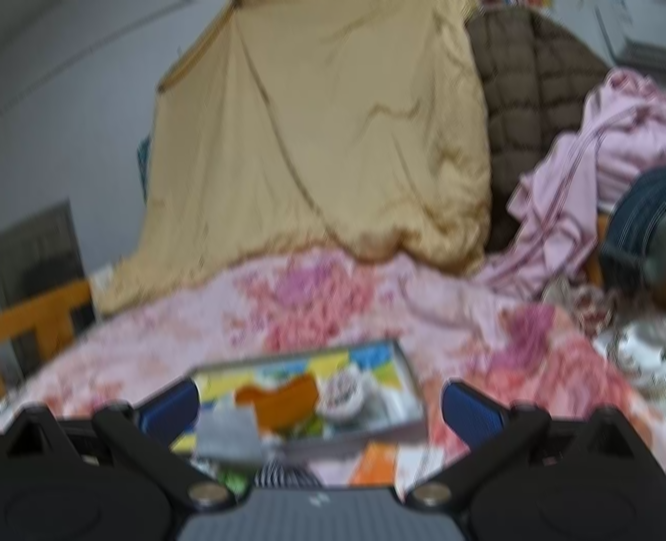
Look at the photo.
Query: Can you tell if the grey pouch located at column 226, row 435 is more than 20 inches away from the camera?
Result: No
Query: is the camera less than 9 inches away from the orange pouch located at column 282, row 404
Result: No
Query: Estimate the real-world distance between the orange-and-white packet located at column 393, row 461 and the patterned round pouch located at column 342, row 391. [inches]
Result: Approximately 4.0 inches
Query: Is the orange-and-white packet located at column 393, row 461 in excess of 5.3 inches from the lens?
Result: Yes
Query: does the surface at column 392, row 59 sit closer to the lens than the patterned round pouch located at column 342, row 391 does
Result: No
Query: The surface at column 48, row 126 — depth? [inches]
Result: Approximately 56.9 inches
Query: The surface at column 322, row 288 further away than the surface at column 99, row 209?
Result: No
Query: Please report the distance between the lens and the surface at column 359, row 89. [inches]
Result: Approximately 44.0 inches
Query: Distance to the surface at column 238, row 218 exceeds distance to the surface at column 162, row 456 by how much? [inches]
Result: Approximately 37.9 inches
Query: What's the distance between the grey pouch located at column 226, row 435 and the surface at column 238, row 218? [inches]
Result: Approximately 31.4 inches
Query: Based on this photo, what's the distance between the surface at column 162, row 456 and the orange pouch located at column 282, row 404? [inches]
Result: Approximately 13.8 inches
